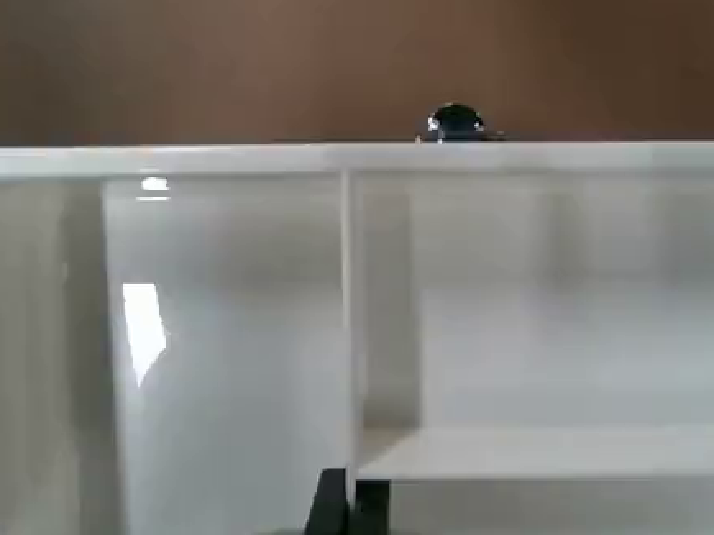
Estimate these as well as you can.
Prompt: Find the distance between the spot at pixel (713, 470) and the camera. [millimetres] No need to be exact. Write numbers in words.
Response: one hundred forty-nine millimetres

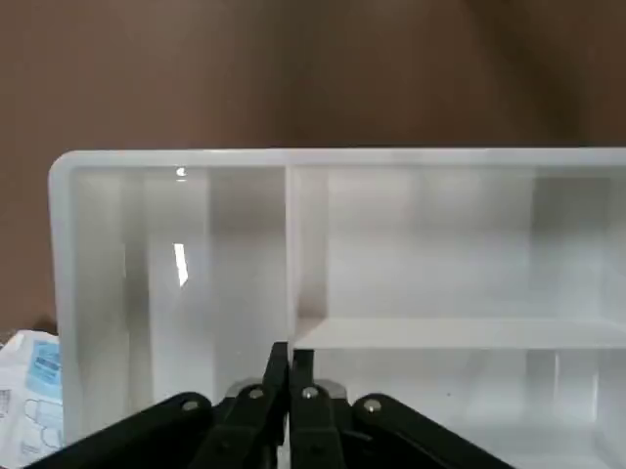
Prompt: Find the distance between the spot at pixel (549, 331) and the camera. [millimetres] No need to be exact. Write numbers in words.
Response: one hundred sixty millimetres

